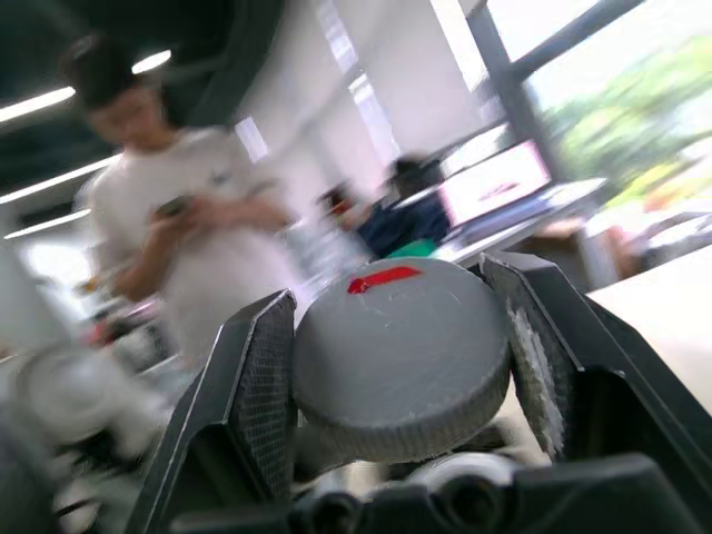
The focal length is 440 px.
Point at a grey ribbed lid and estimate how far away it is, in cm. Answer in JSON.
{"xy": [402, 364], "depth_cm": 8.8}
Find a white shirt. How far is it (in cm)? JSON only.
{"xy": [226, 269], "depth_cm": 104.8}
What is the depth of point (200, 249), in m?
1.04
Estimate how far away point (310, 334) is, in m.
0.10
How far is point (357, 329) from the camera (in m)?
0.10
